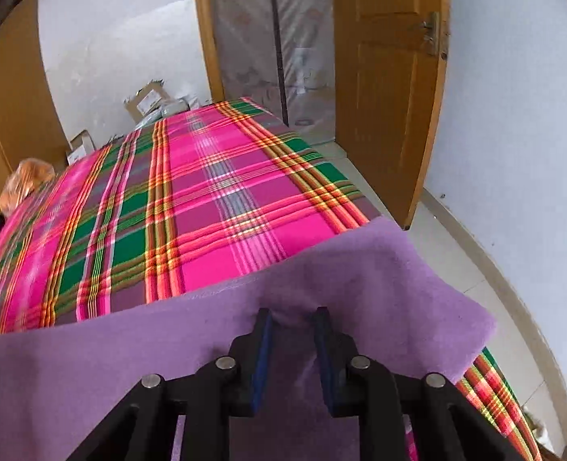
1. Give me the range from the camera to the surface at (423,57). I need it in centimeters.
62.9 centimetres
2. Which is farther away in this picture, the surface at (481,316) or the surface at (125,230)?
the surface at (125,230)
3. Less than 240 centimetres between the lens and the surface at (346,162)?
yes
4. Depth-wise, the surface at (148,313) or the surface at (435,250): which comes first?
the surface at (148,313)
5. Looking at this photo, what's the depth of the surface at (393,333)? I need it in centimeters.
10.9 centimetres
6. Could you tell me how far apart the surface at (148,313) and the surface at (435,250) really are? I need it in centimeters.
116.8 centimetres
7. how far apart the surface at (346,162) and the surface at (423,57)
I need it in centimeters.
98.8 centimetres
